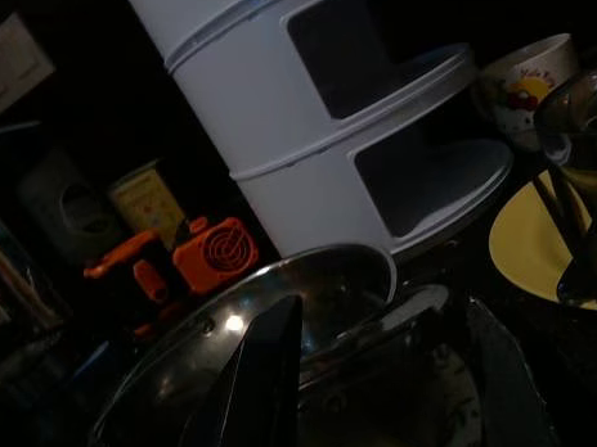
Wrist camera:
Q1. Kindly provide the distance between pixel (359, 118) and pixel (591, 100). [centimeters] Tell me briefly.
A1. Approximately 14.4 centimeters.

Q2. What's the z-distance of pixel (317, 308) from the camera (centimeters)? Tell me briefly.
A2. That's 25.3 centimeters.

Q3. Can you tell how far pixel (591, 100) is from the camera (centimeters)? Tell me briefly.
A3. The camera is 29.4 centimeters from pixel (591, 100).

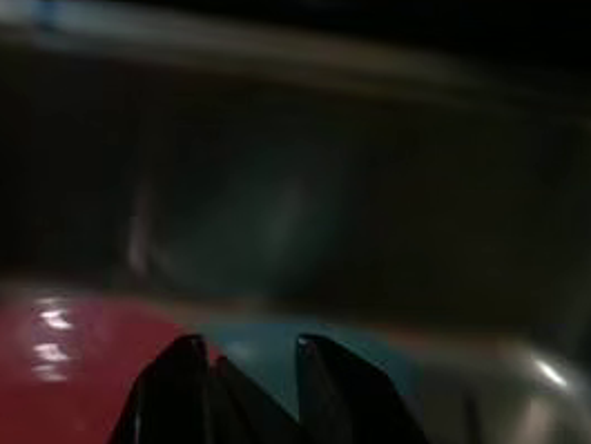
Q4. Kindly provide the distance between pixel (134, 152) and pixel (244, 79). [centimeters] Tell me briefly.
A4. Approximately 7.8 centimeters.

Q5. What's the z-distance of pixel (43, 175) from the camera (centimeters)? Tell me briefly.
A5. That's 52.8 centimeters.

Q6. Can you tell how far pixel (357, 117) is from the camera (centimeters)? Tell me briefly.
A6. The camera is 53.3 centimeters from pixel (357, 117).

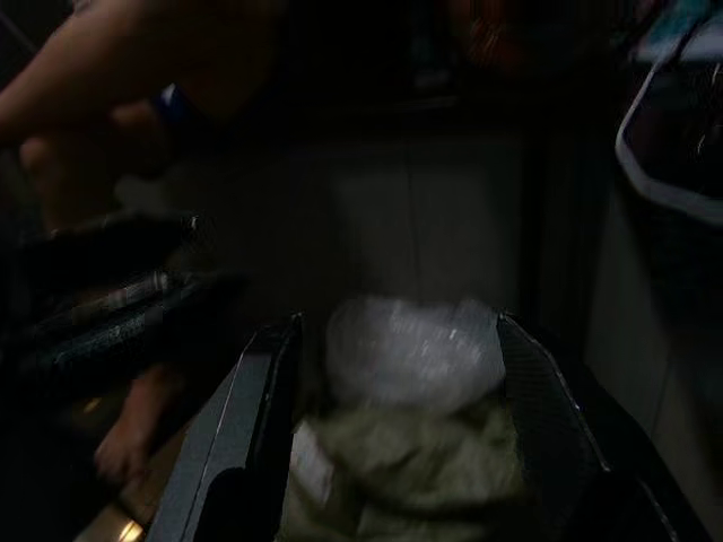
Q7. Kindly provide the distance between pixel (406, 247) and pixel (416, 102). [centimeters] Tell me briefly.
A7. Approximately 29.8 centimeters.

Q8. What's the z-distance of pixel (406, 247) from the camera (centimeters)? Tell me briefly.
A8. That's 98.0 centimeters.

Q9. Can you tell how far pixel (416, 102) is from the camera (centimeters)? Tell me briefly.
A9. The camera is 83.7 centimeters from pixel (416, 102).

